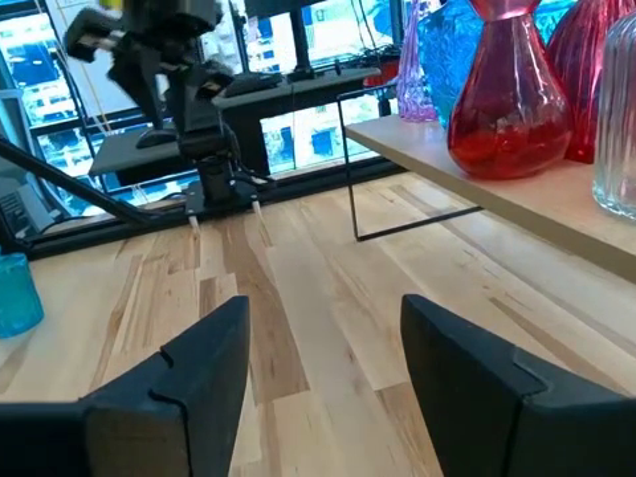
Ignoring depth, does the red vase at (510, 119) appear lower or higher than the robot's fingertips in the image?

higher

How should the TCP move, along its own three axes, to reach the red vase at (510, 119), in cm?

right by 10.6cm, then up by 3.5cm, then forward by 13.8cm

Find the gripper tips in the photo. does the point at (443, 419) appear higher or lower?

lower

